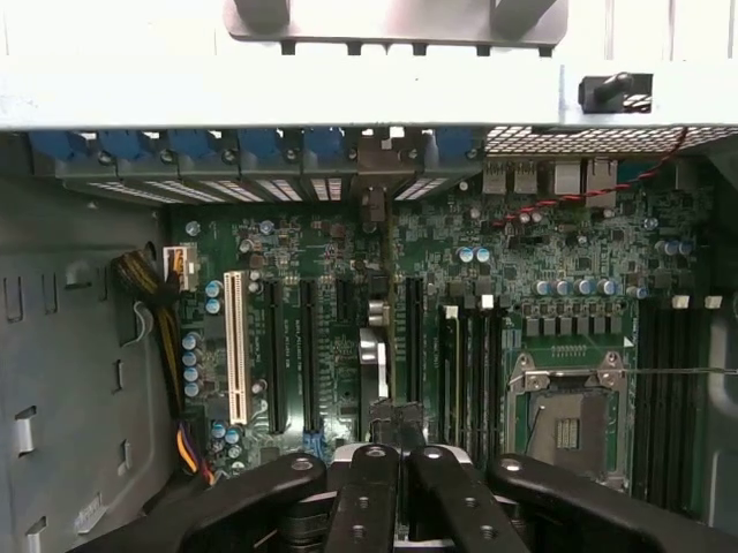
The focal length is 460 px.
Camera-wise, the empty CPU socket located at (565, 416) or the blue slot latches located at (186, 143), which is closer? The blue slot latches.
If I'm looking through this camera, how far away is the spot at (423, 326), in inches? Approximately 10.4 in.
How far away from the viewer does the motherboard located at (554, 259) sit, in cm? Approximately 27.1 cm.
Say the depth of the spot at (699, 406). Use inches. Approximately 11.2 in.
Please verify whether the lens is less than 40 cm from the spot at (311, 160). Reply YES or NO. YES.
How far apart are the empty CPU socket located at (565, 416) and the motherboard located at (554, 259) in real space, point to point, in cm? Approximately 9.7 cm.
